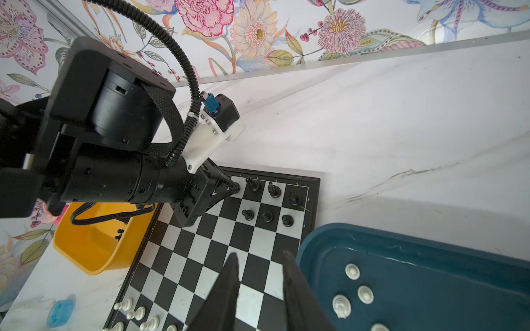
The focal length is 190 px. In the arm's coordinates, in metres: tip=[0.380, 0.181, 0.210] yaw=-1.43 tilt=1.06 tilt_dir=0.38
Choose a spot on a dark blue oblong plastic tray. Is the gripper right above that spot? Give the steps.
Dark blue oblong plastic tray: pixel (440, 286)
Where the gripper would land: (310, 271)
Gap right in the picture ≈ 0.132 m
Gap up in the picture ≈ -0.015 m
Picture right, in the arm's axes = (cos(yaw), sin(yaw)) = (cos(-1.43), sin(-1.43)) = (0.140, -0.990)
Picture up, in the arm's axes = (-sin(yaw), cos(yaw)) = (0.990, 0.140)
Move = gap right · picture right + gap up · picture up = 0.132 · (0.140, -0.990) + (-0.015) · (0.990, 0.140) = (0.004, -0.133) m
New position = tip + move = (0.380, 0.181) + (0.004, -0.133) = (0.384, 0.048) m
Distance to move = √(0.004² + (-0.133)²) = 0.133 m
Lined up (within 0.02 m)? 0.133 ≥ 0.02, so no
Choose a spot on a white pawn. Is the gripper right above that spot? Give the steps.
White pawn: pixel (138, 314)
Where the gripper would land: (310, 271)
Gap right in the picture ≈ -0.273 m
Gap up in the picture ≈ -0.051 m
Picture right, in the arm's axes = (cos(yaw), sin(yaw)) = (cos(-1.43), sin(-1.43)) = (0.140, -0.990)
Picture up, in the arm's axes = (-sin(yaw), cos(yaw)) = (0.990, 0.140)
Move = gap right · picture right + gap up · picture up = -0.273 · (0.140, -0.990) + (-0.051) · (0.990, 0.140) = (-0.089, 0.263) m
New position = tip + move = (0.380, 0.181) + (-0.089, 0.263) = (0.291, 0.444) m
Distance to move = √((-0.089)² + 0.263²) = 0.278 m
Lined up (within 0.02 m)? 0.278 ≥ 0.02, so no
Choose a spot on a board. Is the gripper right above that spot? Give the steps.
Board: pixel (181, 256)
Where the gripper would land: (310, 271)
Gap right in the picture ≈ -0.213 m
Gap up in the picture ≈ 0.023 m
Picture right, in the arm's axes = (cos(yaw), sin(yaw)) = (cos(-1.43), sin(-1.43)) = (0.140, -0.990)
Picture up, in the arm's axes = (-sin(yaw), cos(yaw)) = (0.990, 0.140)
Move = gap right · picture right + gap up · picture up = -0.213 · (0.140, -0.990) + 0.023 · (0.990, 0.140) = (-0.007, 0.214) m
New position = tip + move = (0.380, 0.181) + (-0.007, 0.214) = (0.373, 0.395) m
Distance to move = √((-0.007)² + 0.214²) = 0.214 m
Lined up (within 0.02 m)? 0.214 ≥ 0.02, so no
